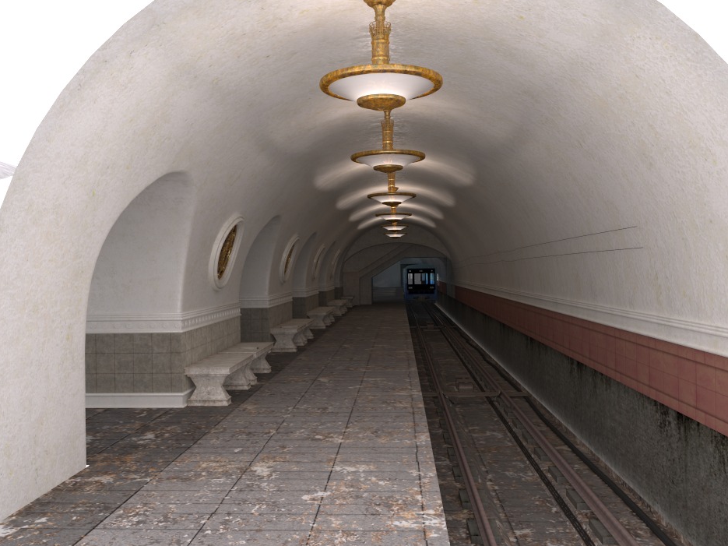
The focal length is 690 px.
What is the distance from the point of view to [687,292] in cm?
655

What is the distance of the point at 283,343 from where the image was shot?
49.5 feet

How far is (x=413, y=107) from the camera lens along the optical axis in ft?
31.5

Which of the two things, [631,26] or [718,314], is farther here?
[718,314]

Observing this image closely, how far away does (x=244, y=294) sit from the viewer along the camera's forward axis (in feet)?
49.2

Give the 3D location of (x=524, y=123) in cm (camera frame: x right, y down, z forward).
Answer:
(195, -182, 841)

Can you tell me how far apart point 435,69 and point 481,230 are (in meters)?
11.4

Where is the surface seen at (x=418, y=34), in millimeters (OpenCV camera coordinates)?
(522, -2285, 6629)

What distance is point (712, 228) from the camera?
5751 millimetres

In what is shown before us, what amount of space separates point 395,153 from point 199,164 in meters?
2.53

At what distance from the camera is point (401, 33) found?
6604 mm

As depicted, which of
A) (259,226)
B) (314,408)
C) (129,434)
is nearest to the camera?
(129,434)

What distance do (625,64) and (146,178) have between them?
440 centimetres

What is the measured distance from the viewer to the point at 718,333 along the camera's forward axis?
5916 millimetres

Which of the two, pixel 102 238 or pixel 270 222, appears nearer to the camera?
pixel 102 238

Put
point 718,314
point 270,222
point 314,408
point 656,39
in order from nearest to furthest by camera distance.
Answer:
point 656,39 < point 718,314 < point 314,408 < point 270,222

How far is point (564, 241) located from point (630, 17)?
628 cm

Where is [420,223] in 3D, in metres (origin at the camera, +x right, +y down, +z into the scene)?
(2.50, -2.20, 30.46)

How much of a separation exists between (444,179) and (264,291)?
476 centimetres

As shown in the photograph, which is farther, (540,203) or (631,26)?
(540,203)

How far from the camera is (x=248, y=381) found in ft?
34.2

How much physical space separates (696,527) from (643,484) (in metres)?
1.45

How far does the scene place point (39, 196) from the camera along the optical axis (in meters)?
5.02
